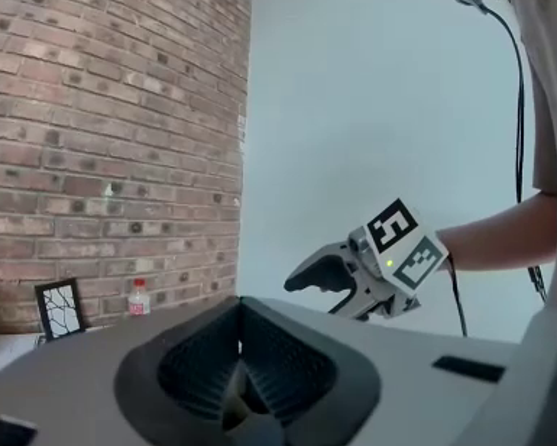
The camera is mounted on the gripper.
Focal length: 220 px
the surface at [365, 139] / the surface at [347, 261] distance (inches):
19.4
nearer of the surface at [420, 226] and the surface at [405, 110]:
surface at [420, 226]
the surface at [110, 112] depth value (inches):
18.0
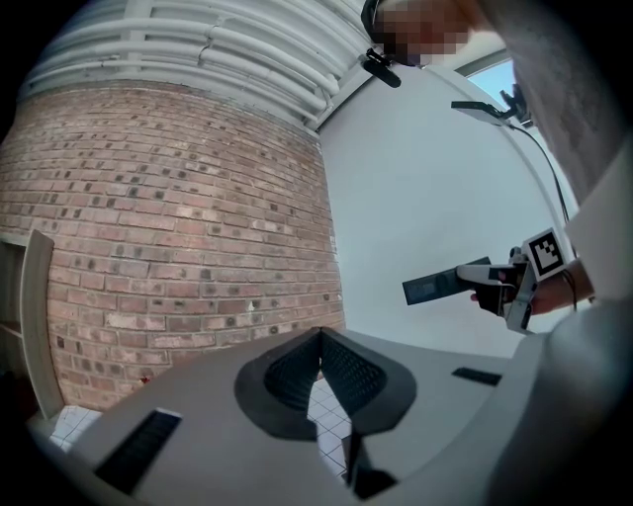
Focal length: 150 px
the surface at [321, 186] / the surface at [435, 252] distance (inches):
33.4
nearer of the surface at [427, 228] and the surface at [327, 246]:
surface at [427, 228]
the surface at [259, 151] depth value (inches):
30.1
